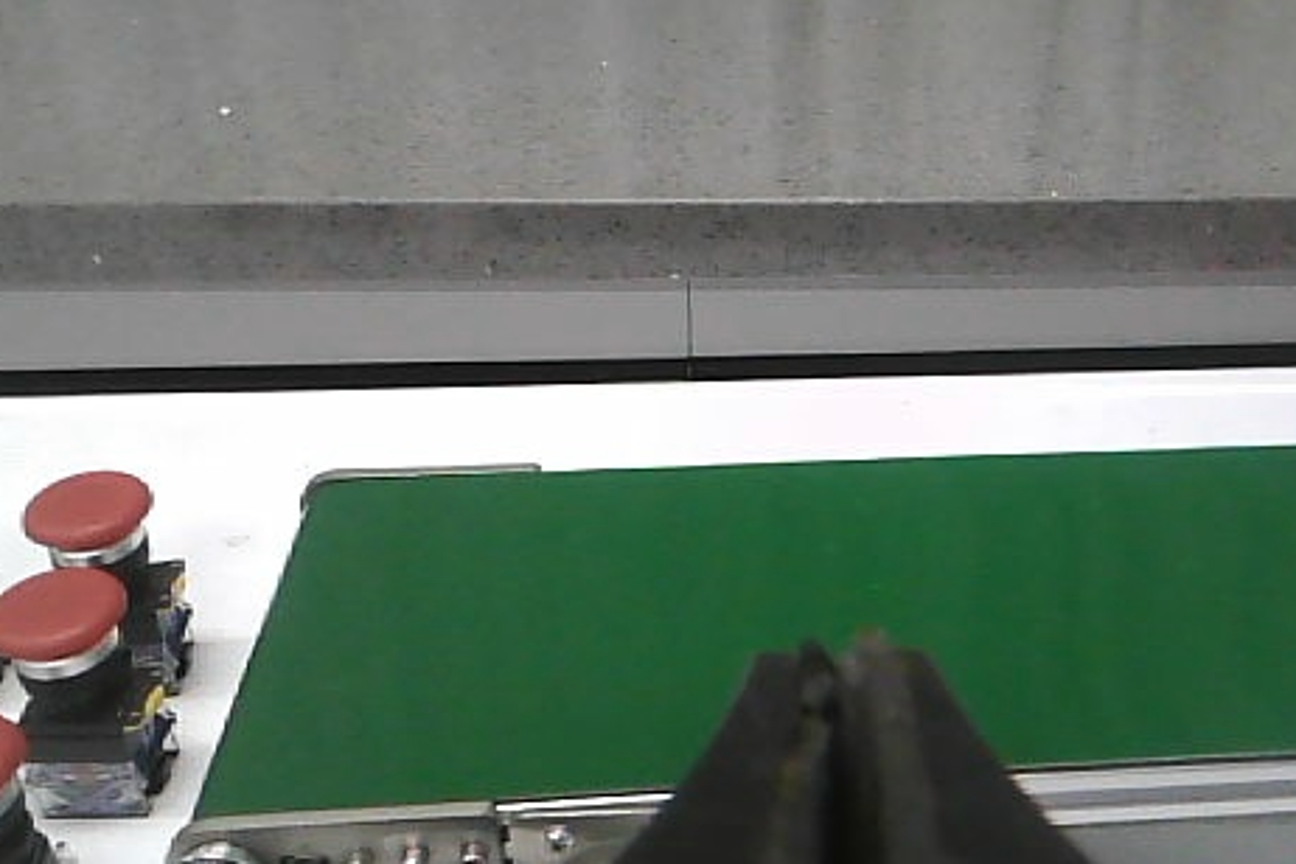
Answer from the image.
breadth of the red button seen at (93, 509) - 3.7 cm
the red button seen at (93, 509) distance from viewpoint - 44.9 cm
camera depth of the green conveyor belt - 40.8 cm
